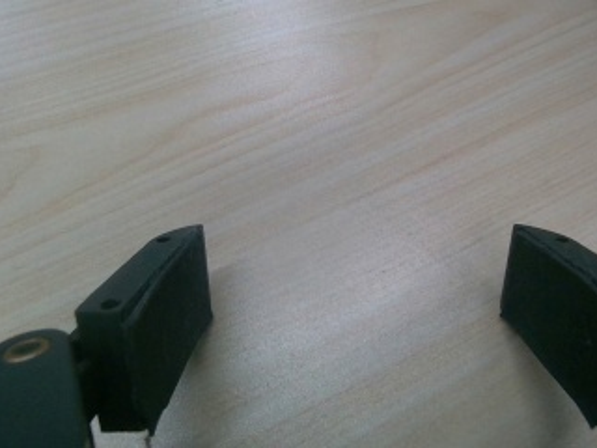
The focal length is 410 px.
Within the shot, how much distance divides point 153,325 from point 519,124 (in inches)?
5.09

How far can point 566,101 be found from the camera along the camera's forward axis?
138 millimetres

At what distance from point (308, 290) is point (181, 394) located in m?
0.040

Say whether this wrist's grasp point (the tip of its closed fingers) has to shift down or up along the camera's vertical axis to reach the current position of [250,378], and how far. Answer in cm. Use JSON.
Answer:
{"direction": "down", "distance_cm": 3.0}

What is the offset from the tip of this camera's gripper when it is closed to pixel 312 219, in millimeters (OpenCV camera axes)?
(-11, -9, 6)

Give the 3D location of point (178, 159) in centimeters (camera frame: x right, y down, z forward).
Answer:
(-3.8, -2.0, 13.1)

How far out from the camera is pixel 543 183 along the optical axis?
122mm

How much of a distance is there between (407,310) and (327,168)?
5.0 cm

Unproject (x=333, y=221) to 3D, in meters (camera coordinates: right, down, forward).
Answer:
(0.010, -0.001, 0.118)

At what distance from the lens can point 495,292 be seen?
0.106 meters

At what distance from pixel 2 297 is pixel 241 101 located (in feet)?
0.299

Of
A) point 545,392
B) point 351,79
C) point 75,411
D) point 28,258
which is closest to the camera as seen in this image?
point 75,411

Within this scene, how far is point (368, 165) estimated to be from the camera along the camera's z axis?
0.127m

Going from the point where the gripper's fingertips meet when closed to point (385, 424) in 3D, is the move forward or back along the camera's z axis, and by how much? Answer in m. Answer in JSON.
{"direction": "back", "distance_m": 0.021}

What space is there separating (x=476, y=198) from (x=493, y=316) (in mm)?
36

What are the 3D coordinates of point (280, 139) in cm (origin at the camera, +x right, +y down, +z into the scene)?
(-0.6, -2.8, 13.4)

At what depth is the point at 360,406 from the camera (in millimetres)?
94

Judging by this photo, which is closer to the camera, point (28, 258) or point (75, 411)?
point (75, 411)

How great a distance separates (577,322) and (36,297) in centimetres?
12.5

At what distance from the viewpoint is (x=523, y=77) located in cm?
14.5

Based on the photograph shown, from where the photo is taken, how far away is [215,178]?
0.127 meters

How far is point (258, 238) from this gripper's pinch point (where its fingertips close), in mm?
27

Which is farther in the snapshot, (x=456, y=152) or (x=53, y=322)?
(x=456, y=152)

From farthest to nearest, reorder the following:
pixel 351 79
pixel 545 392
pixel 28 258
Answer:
pixel 351 79 > pixel 28 258 > pixel 545 392

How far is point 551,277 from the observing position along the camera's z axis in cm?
7.4

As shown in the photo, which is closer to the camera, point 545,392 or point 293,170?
point 545,392

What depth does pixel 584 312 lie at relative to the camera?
66 millimetres
